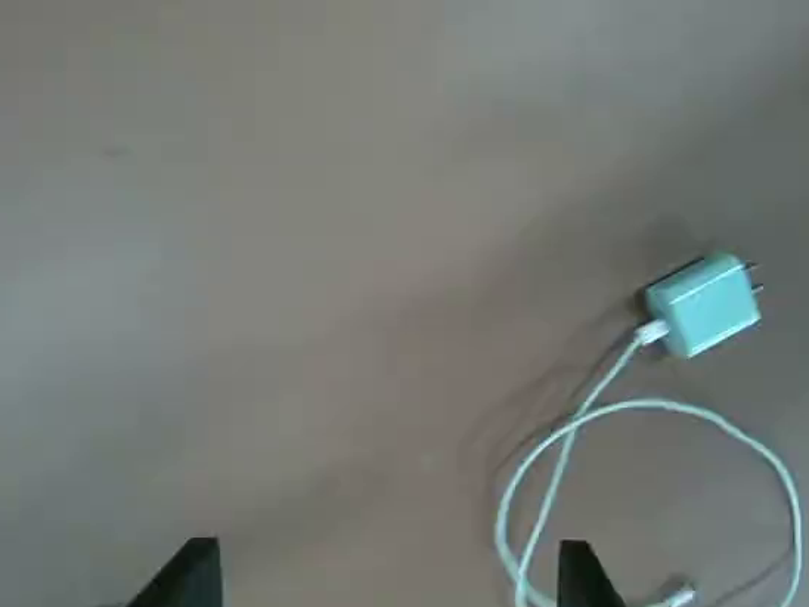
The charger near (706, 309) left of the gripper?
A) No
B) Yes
A
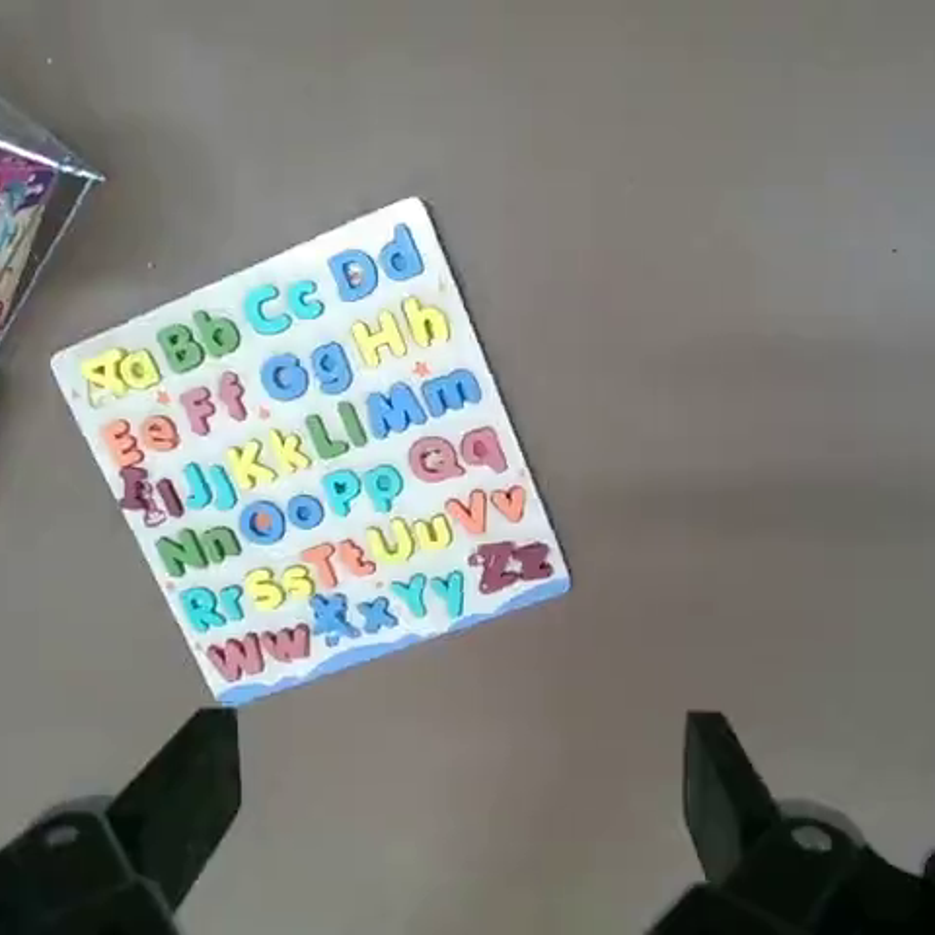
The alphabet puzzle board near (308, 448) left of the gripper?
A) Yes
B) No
A
